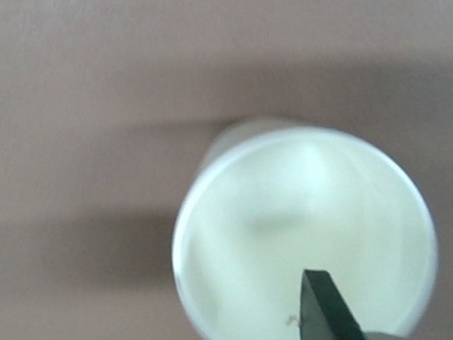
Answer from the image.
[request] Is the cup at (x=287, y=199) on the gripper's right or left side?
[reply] right
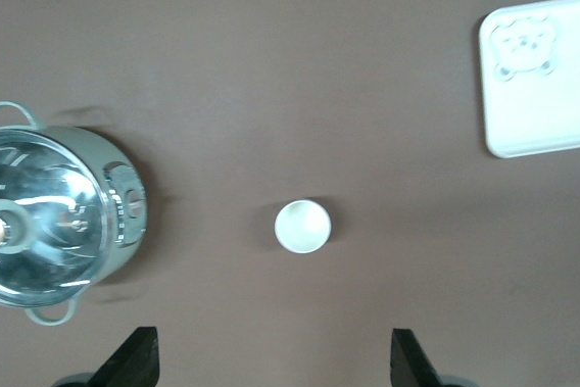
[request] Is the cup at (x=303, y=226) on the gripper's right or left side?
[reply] right
